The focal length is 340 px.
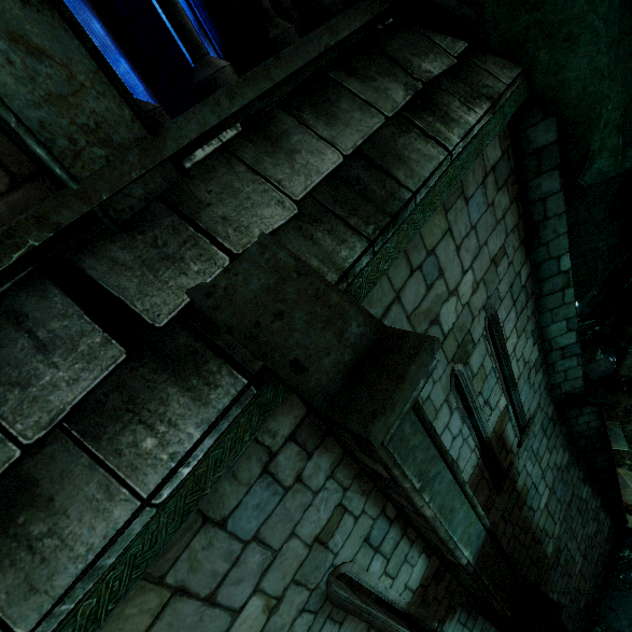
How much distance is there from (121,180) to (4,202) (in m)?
0.72

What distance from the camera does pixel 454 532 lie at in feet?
11.1

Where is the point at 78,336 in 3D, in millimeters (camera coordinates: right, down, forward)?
(-1288, 110, 1895)

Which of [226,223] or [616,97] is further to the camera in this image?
[616,97]

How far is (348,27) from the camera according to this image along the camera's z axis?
3.01 metres

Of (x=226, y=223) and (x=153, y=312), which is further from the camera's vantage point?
(x=226, y=223)

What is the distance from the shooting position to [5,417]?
1711 mm

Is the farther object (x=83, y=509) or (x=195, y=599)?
(x=195, y=599)

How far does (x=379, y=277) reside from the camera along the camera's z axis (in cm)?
261

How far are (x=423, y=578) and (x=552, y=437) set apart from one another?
462cm

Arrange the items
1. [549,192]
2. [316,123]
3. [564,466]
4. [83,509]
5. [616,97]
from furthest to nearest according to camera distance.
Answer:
[564,466] → [549,192] → [616,97] → [316,123] → [83,509]

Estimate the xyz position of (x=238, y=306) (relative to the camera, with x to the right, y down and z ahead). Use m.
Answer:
(-0.47, -0.06, 2.11)

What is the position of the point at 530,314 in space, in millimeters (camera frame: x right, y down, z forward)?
(3401, -20, 5394)

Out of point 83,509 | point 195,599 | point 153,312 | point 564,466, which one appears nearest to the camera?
point 83,509

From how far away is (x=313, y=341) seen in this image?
2113 millimetres

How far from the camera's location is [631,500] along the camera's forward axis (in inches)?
437

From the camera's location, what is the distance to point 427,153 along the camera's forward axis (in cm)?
287

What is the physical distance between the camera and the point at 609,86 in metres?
3.48

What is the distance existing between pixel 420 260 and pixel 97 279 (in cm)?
260

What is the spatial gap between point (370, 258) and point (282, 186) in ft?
2.70

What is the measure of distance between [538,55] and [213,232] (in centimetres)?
376

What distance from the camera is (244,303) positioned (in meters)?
2.13

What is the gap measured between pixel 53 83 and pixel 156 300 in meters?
1.27
